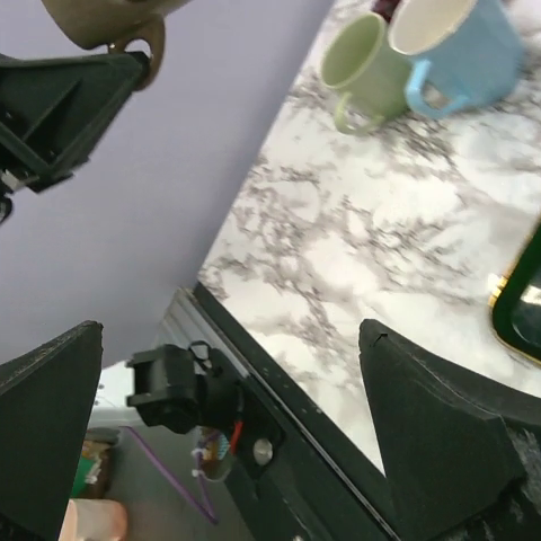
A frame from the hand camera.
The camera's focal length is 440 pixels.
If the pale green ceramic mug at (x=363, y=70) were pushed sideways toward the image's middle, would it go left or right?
Left.
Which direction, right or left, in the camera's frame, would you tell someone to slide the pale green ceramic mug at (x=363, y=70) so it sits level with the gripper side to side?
Left.
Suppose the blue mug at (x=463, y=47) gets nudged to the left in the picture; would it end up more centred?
Yes.
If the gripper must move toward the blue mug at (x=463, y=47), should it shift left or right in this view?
Right.
